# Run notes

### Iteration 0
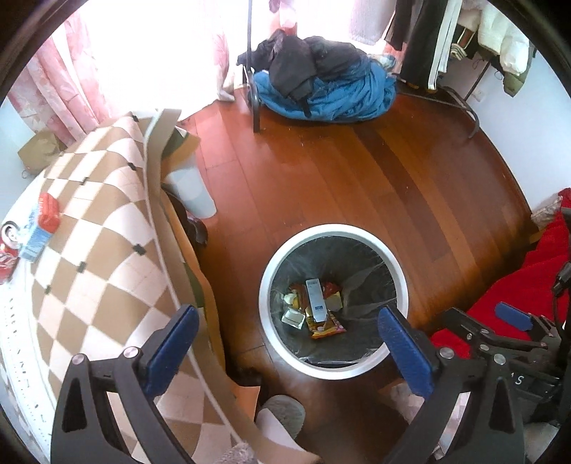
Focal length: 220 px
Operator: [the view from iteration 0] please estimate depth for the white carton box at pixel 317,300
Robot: about 49.9 cm
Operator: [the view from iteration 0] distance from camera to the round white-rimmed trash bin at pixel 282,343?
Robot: about 29.3 cm

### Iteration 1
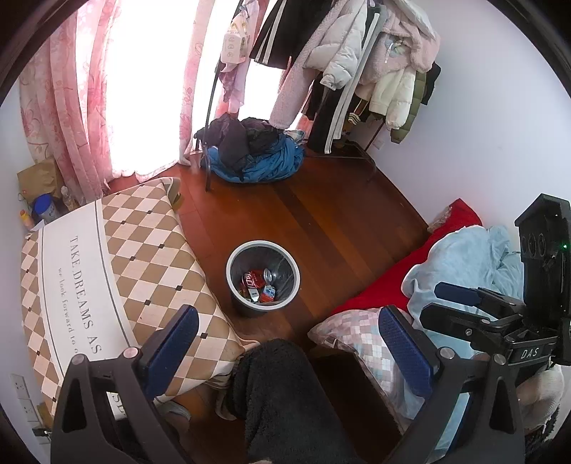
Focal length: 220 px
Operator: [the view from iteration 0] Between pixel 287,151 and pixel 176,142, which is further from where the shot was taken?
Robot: pixel 287,151
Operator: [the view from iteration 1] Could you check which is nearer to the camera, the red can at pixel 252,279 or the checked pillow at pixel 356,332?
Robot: the checked pillow
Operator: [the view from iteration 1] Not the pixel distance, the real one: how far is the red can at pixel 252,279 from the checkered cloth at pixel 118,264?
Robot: about 51.9 cm
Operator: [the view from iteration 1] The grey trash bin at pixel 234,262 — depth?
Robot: about 71.1 cm
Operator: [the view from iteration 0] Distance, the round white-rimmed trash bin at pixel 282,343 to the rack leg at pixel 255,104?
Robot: about 71.7 cm
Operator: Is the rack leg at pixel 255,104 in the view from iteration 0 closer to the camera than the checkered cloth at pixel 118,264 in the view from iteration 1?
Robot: no
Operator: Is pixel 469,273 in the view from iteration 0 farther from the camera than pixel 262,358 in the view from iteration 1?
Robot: yes
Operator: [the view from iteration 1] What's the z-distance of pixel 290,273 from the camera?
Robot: about 75.6 cm
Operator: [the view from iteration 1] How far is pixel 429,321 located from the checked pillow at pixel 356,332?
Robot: about 44.1 cm
